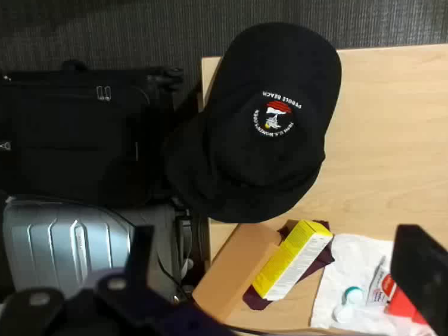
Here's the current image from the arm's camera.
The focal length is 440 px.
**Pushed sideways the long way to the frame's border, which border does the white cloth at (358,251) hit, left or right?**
Left

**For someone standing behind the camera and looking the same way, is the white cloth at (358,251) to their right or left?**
Right

